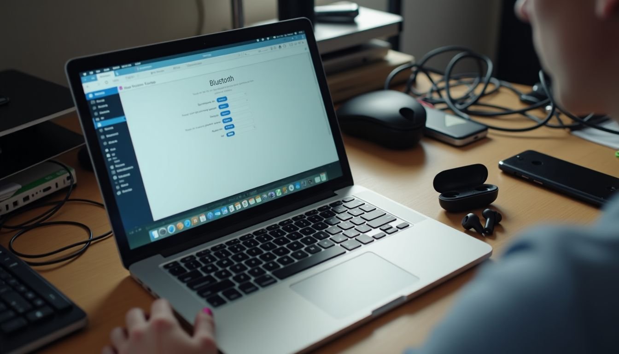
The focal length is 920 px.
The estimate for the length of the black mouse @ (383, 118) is 12 cm.
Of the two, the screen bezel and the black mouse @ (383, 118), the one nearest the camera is the screen bezel.
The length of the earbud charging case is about 7 cm.
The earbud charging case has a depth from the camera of 107 cm.
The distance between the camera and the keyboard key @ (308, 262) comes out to 93 cm.
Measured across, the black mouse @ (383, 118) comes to 7 cm.
